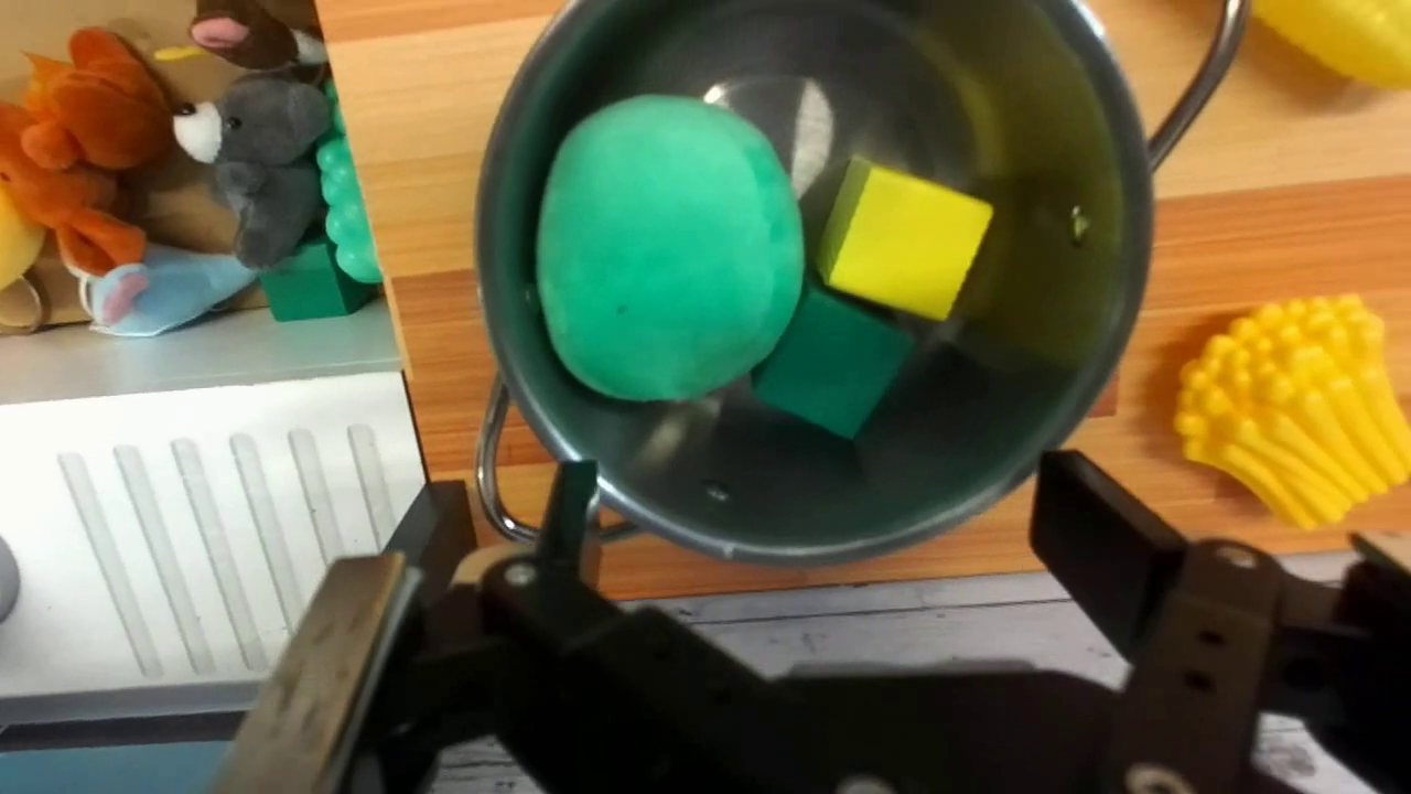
The real width of the yellow block is roughly 3.6 cm.
The distance from the camera to the yellow block is 19.4 cm.
